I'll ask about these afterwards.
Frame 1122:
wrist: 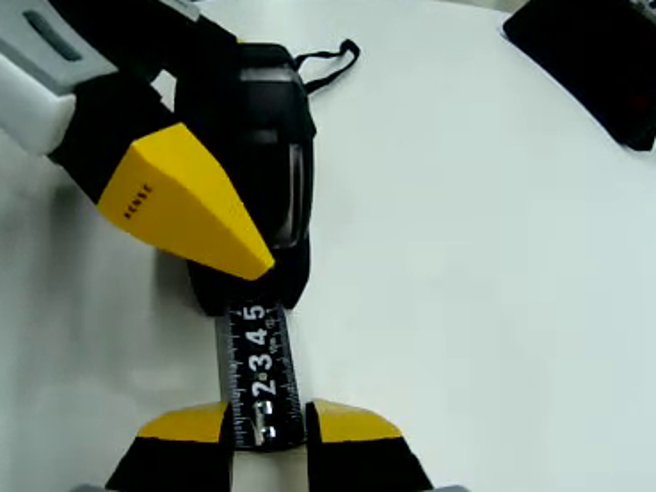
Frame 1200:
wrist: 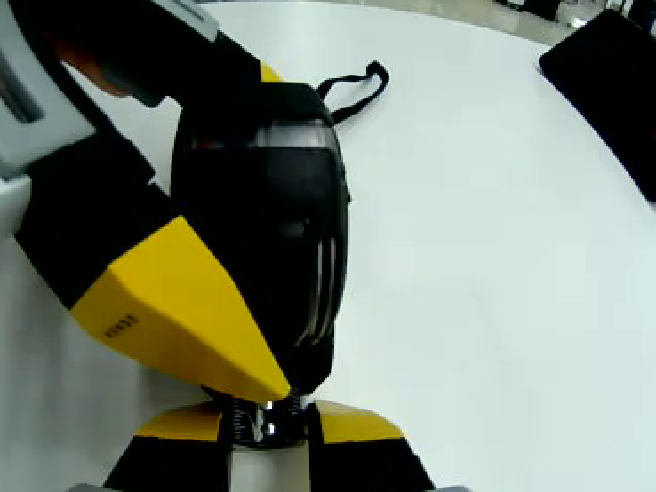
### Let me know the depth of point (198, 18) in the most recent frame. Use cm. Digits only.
11.6

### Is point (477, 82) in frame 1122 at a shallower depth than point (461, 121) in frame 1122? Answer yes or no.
no

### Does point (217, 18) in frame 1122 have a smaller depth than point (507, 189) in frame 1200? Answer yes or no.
no

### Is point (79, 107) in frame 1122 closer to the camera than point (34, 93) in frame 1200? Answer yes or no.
no

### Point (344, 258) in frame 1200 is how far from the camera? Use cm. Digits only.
8.9

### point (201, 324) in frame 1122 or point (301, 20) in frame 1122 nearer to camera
point (201, 324) in frame 1122

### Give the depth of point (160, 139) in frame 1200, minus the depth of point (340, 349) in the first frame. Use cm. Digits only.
5.3

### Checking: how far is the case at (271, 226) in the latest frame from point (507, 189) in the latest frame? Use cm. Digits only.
19.1

